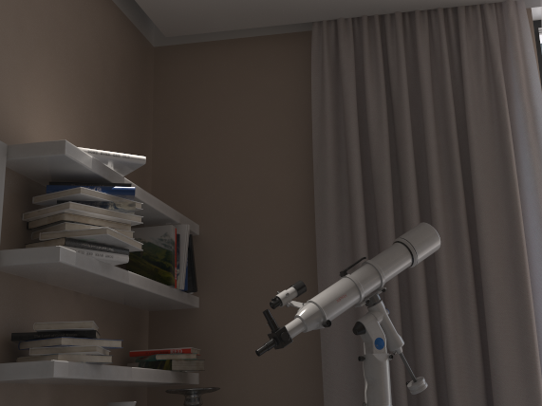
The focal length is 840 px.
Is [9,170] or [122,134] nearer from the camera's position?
[9,170]

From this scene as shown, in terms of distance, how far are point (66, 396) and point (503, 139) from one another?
1.99 m

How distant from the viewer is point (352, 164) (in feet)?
11.9

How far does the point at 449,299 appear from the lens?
11.1 ft

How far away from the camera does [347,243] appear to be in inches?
143

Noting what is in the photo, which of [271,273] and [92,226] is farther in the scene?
[271,273]

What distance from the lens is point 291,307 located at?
12.1ft

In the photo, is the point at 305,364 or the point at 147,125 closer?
the point at 305,364

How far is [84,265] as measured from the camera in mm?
2693

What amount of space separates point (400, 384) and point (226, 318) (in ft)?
2.78

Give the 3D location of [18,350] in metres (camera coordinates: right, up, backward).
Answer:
(-0.78, -0.46, -2.74)

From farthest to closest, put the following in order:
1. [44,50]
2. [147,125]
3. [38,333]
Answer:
1. [147,125]
2. [44,50]
3. [38,333]

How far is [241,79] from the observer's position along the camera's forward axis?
157 inches

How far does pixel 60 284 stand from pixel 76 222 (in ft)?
1.04

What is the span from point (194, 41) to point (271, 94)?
1.62ft

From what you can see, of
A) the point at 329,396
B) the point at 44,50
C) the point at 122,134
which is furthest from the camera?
the point at 122,134

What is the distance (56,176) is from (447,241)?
159 centimetres

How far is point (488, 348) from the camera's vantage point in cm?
329

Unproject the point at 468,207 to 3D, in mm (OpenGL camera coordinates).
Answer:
(852, -20, -3553)

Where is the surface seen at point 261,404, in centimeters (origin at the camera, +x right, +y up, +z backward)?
(-4, -85, -364)

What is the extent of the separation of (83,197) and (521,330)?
68.8 inches

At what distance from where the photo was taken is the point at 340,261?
3602 mm

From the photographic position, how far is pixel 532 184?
344cm
